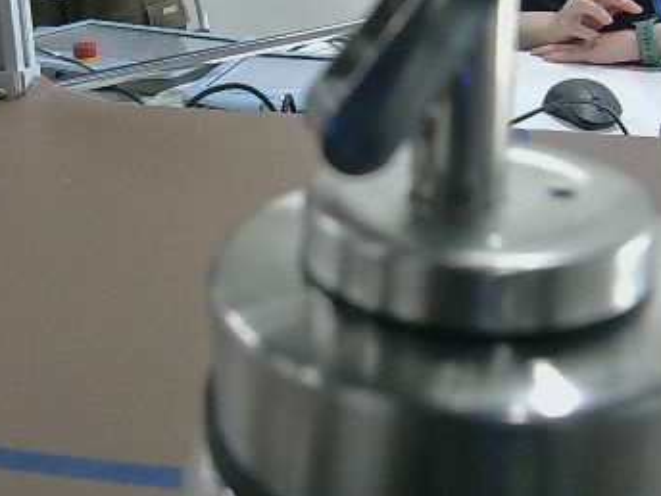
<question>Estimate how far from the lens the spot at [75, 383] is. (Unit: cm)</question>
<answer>The z-distance from the camera to the spot at [75, 383] is 35.3 cm.</answer>
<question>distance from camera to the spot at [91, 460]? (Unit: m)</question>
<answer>The spot at [91, 460] lies at roughly 0.314 m from the camera.</answer>
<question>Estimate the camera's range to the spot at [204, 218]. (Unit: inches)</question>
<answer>The range from the camera to the spot at [204, 218] is 19.5 in.</answer>
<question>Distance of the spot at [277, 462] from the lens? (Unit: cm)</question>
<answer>Relative to the camera, the spot at [277, 462] sits at a depth of 16.8 cm.</answer>
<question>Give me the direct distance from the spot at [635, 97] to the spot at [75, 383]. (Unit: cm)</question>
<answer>Taking depth into account, the spot at [635, 97] and the spot at [75, 383] are 88.3 cm apart.</answer>
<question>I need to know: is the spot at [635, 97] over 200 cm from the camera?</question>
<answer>No.</answer>
